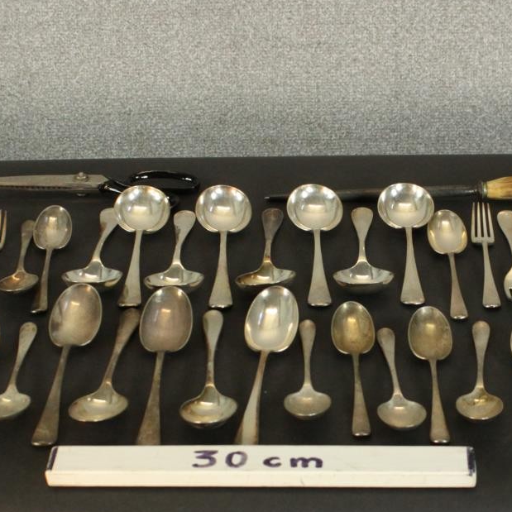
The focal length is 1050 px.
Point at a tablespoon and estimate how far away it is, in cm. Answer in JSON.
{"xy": [67, 335], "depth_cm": 79.7}
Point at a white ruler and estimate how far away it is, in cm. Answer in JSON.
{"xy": [263, 466], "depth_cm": 67.6}
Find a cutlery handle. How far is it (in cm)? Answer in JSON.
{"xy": [52, 407], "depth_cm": 74.3}
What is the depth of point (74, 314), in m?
0.809
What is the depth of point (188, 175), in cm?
97.5
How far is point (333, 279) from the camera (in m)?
0.865
